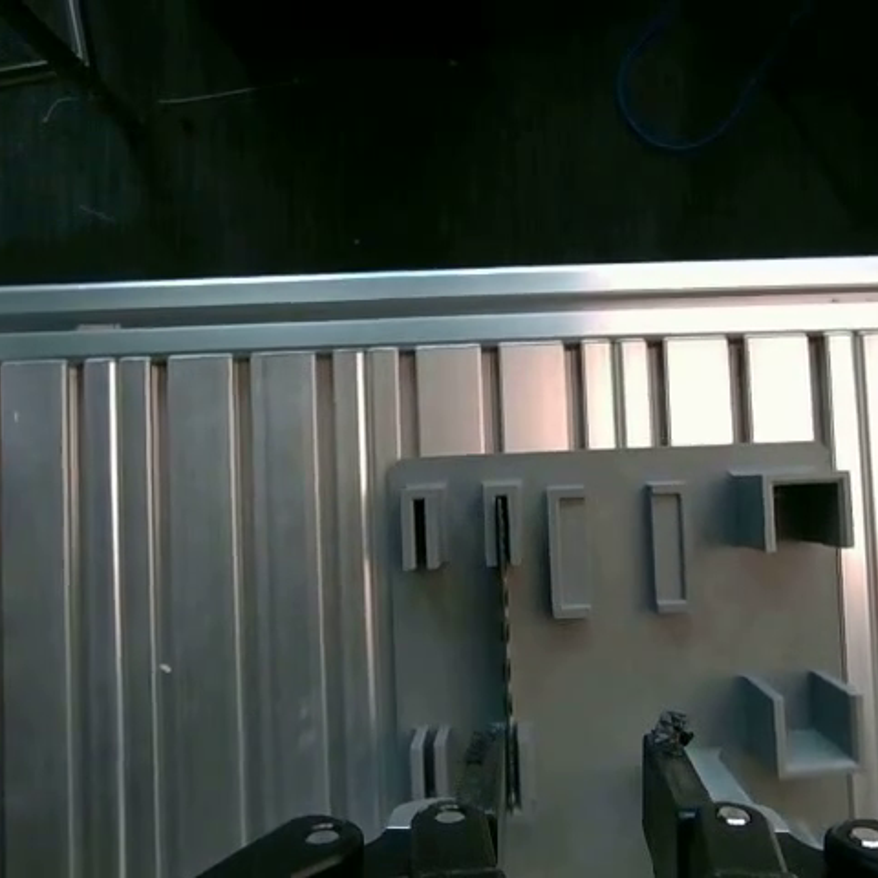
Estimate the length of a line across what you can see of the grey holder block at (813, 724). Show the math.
Actual span ≈ 4.9 cm
Endpoints: (745, 729), (860, 722)
Span in pixels = √((860 − 745)² + (729 − 722)²) = 115 px
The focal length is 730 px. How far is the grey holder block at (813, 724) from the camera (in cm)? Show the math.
Distance from the camera = focal length × actual span ÷ span in pixels = 730 × 4.9 ÷ 115 = 31.1 cm
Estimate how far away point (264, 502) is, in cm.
34.3
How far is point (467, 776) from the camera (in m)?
0.135
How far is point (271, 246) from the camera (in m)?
1.139
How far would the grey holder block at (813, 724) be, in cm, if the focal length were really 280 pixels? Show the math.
Distance from the camera = focal length × actual span ÷ span in pixels = 280 × 4.9 ÷ 115 = 11.9 cm
